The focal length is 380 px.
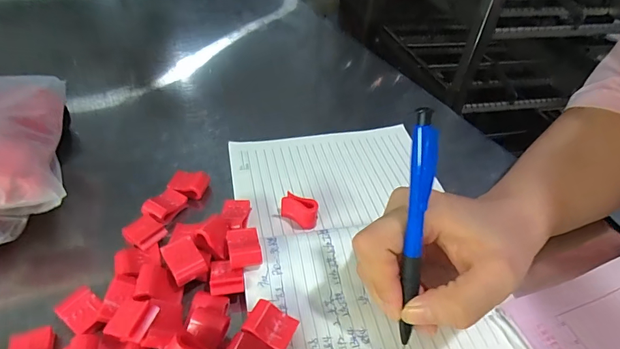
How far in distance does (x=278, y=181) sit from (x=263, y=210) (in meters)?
0.037

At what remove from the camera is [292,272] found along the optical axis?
0.248 metres

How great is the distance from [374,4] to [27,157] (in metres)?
0.704

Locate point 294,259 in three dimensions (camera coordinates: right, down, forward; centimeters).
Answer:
(-1.1, 5.6, 25.3)

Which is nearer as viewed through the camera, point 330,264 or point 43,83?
point 330,264

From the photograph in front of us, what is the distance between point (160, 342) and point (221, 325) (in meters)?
0.033

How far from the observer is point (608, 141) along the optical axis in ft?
0.946

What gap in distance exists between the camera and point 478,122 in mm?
835

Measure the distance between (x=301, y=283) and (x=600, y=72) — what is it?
342 millimetres

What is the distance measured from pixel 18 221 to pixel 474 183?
0.373m

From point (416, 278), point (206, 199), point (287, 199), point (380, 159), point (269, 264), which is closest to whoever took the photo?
point (416, 278)

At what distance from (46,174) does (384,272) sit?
211 mm

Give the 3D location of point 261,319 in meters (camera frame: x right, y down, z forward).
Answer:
(-0.027, 0.081, 0.214)

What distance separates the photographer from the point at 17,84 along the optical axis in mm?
277

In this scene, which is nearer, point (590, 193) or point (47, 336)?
point (47, 336)

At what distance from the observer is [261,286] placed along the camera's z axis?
23.9cm

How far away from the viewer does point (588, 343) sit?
0.231m

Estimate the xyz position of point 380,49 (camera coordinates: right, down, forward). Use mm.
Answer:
(150, -265, 817)

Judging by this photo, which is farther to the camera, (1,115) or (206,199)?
(206,199)

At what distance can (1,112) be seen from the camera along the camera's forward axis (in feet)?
0.822

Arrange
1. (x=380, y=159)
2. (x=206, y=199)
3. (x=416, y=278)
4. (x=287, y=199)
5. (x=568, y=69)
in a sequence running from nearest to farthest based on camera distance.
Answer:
(x=416, y=278)
(x=287, y=199)
(x=206, y=199)
(x=380, y=159)
(x=568, y=69)

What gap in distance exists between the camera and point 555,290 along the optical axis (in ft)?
0.839

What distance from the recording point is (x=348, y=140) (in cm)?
36.4
